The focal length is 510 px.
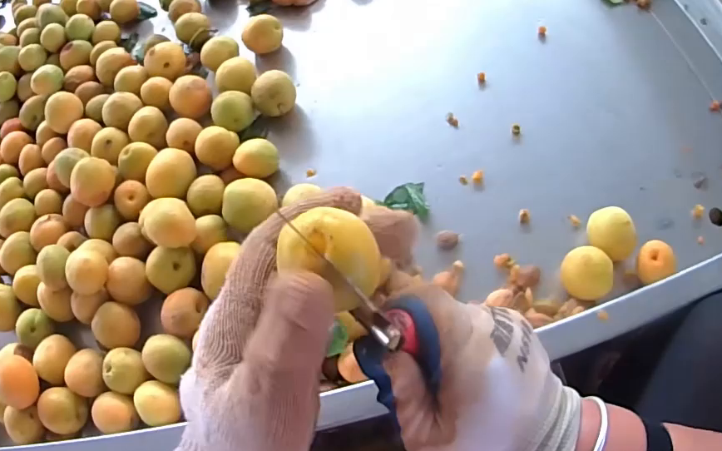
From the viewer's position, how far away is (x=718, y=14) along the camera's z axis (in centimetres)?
62.8

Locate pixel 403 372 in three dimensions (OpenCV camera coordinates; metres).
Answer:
(0.019, 0.064, 0.216)

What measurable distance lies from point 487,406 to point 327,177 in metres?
0.31

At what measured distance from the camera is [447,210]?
445 mm

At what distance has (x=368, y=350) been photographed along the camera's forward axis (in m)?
0.21

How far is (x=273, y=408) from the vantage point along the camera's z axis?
184 millimetres

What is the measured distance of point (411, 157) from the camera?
0.47 m

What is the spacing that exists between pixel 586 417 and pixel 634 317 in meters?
0.12

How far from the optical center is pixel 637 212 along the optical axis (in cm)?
41.2

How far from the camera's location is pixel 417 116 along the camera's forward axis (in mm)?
493

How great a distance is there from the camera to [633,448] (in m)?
0.22

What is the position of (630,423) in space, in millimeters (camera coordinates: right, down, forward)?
(148, 105, 233)

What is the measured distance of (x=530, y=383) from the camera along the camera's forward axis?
224 millimetres

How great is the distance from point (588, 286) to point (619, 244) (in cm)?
4.4

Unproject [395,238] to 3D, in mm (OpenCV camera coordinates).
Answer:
(16, 6, 240)
